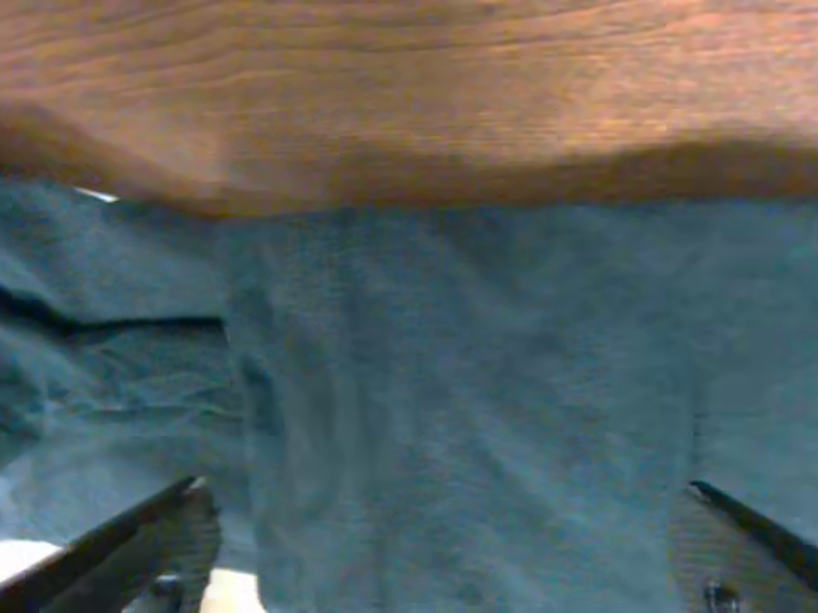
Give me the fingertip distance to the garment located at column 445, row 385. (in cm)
10.2
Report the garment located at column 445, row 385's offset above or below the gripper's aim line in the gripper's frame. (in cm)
3.7 down
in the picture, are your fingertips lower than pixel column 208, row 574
no
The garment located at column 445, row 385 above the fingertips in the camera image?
yes
